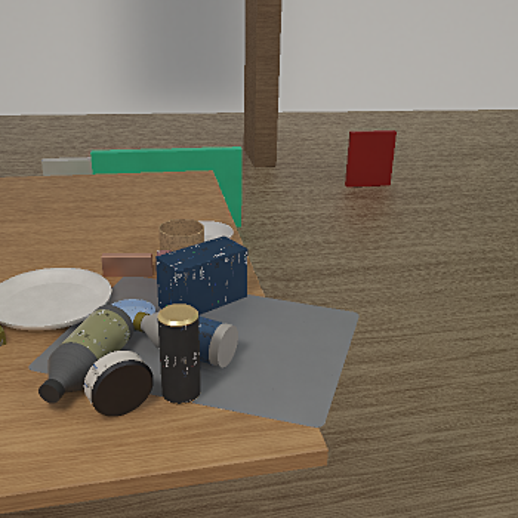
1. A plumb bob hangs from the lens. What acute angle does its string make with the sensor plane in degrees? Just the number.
26
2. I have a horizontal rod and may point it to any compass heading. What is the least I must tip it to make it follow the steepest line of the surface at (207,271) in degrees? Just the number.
90
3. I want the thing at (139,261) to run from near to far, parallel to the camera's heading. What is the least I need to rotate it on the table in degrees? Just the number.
86
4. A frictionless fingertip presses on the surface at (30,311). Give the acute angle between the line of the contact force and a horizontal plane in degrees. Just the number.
90
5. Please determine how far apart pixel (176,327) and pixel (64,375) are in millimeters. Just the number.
170
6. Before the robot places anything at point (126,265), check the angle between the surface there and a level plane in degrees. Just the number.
90
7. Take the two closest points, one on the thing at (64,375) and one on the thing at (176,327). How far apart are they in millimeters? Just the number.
86
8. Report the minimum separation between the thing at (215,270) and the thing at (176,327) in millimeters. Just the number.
164
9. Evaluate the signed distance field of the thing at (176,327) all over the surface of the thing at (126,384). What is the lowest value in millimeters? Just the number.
13
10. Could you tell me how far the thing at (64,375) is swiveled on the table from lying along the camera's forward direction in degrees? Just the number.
15
